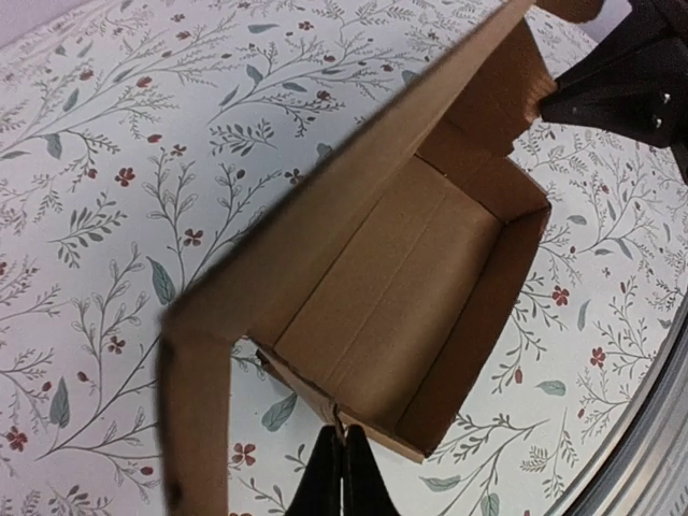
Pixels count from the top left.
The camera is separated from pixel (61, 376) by 18.1 cm.
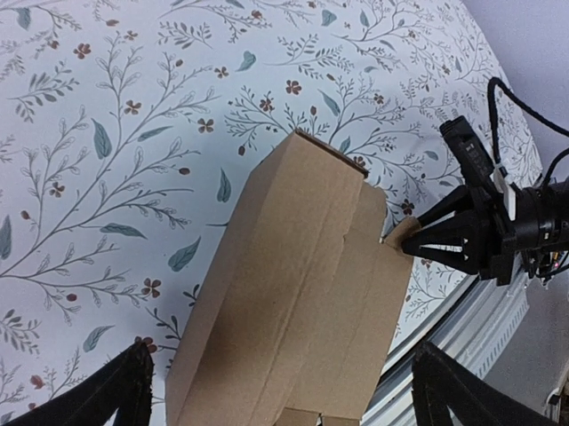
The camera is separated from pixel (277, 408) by 13.0 cm.
